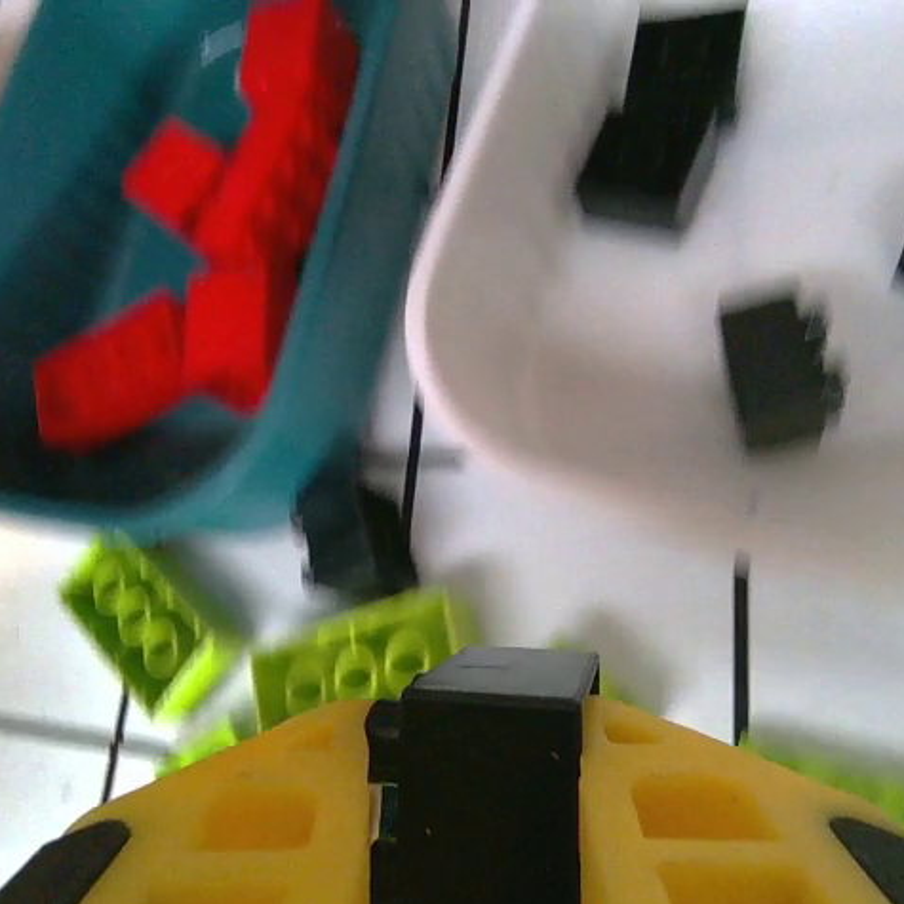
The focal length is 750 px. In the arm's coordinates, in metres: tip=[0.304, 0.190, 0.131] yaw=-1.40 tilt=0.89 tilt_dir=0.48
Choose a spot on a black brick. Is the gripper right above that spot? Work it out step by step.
Black brick: at (493, 705)
Spot straight below the gripper: (470, 742)
Error right in the picture ~ 0.010 m
Error up in the picture ~ 0.003 m
Picture right, in the arm's axes = (cos(yaw), sin(yaw)) = (cos(-1.40), sin(-1.40)) = (0.170, -0.985)
Picture up, in the arm's axes = (-sin(yaw), cos(yaw)) = (0.985, 0.170)
Move = error right * picture right + error up * picture up = 0.010 * (0.170, -0.985) + 0.003 * (0.985, 0.170) = (0.005, -0.009) m
New position = tip + move = (0.304, 0.190) + (0.005, -0.009) = (0.309, 0.181) m
Length of the move = sqrt(0.005**2 + (-0.009)**2) = 0.010 m
Lined up (within 0.02 m)? 0.010 < 0.02, so yes
